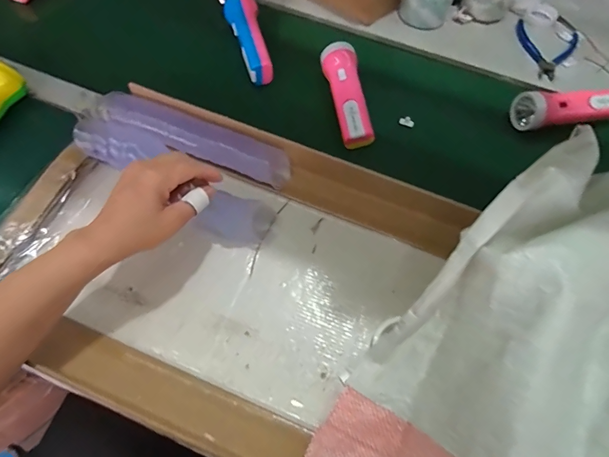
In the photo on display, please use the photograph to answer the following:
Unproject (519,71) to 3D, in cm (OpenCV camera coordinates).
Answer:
(35.9, -26.2, 65.9)

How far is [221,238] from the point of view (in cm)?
47.2

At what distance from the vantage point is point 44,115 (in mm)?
576

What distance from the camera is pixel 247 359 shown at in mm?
413

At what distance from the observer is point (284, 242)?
474mm

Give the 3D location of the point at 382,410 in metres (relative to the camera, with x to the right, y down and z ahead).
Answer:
(0.070, 0.163, 0.352)

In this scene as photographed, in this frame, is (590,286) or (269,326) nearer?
(590,286)

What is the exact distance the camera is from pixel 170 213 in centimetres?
36.1

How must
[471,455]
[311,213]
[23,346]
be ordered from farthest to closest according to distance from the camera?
[311,213], [23,346], [471,455]

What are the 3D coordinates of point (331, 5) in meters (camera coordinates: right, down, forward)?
(0.053, -0.431, 0.763)

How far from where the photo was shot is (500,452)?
27.3cm

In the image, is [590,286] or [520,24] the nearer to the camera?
[590,286]

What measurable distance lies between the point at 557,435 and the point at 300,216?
12.75 inches

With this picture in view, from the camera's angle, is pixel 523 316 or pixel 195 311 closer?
pixel 523 316

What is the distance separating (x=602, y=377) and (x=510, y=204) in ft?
0.507

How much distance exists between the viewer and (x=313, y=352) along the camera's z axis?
16.41 inches

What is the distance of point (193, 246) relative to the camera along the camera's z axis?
46.8 cm

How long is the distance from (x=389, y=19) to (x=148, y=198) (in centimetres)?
56.8

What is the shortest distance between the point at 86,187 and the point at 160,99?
147 millimetres

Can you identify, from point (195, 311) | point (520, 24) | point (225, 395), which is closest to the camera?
point (225, 395)

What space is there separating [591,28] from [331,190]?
2.083 ft

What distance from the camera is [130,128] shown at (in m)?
0.510

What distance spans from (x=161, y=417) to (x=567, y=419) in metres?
0.347
